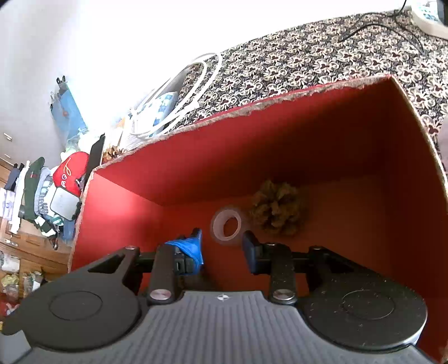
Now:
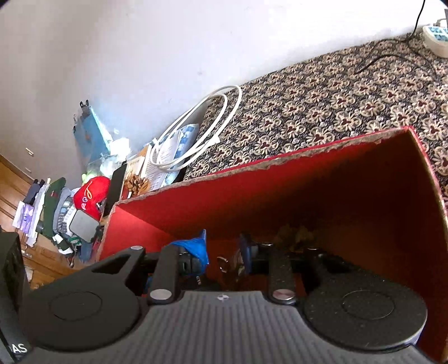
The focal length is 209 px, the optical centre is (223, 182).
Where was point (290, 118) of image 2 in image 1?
[272, 82]
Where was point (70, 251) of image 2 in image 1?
[53, 232]
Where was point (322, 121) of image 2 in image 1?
[305, 84]
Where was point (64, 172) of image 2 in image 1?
[43, 152]
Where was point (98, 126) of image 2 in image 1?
[75, 101]
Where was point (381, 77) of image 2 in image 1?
[366, 47]
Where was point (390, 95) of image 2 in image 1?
[374, 63]
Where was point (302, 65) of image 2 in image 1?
[284, 32]
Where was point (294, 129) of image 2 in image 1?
[276, 92]
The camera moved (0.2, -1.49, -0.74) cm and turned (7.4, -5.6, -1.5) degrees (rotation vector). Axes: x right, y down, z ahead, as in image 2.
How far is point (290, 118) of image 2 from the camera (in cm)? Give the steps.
Match in image 1: (272, 82)
Lens distortion: too large to triangulate
Depth by eye ≈ 32.0 cm
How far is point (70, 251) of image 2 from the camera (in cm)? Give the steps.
Match in image 1: (53, 232)
Lens distortion: too large to triangulate
Depth by eye ≈ 56.3 cm
